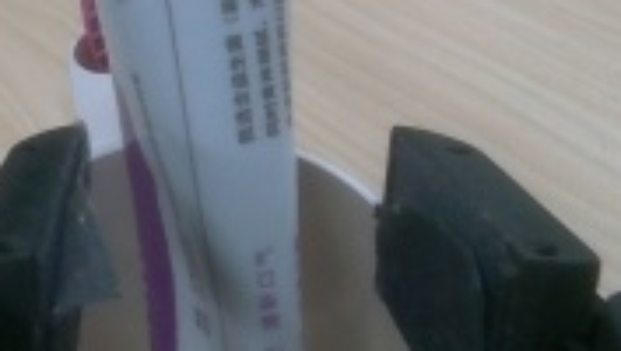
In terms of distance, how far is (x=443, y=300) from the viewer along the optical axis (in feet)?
0.285

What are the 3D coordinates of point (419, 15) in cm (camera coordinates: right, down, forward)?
(4.4, -6.7, 32.8)

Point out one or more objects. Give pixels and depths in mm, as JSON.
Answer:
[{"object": "toothpaste tube", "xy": [198, 64], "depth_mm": 101}]

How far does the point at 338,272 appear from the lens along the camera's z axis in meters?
0.130

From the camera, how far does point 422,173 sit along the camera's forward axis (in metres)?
0.093

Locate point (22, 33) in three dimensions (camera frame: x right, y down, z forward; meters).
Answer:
(-0.130, -0.064, 0.326)

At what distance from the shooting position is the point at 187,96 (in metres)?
0.103

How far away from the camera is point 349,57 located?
310 mm

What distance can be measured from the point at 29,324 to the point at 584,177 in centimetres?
22.9

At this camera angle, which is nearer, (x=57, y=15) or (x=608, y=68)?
(x=608, y=68)

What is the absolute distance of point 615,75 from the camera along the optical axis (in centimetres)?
30.2

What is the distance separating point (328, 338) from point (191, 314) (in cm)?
3.4

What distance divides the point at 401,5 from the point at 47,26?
0.512 feet

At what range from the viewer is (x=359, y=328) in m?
0.132

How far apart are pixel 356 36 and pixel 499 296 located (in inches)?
9.90

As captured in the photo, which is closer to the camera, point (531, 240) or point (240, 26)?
point (531, 240)

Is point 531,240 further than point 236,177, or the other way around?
point 236,177

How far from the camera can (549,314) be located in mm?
77
